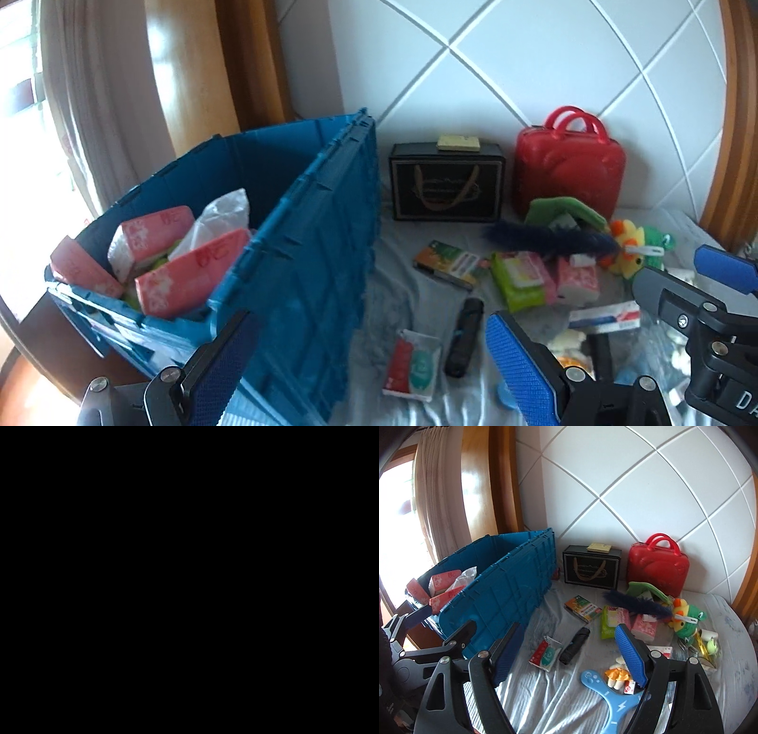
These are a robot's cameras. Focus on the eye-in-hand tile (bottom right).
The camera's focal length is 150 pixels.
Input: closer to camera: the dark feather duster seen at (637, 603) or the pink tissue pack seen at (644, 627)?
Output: The pink tissue pack.
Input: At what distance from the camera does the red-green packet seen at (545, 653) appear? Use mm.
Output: 417 millimetres.
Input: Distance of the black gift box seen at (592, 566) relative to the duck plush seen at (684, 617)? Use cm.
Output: 45.5 centimetres.
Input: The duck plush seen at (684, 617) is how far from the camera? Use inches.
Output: 14.1 inches.
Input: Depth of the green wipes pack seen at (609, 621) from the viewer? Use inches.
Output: 19.3 inches.
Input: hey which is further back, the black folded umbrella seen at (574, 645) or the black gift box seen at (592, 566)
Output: The black gift box.
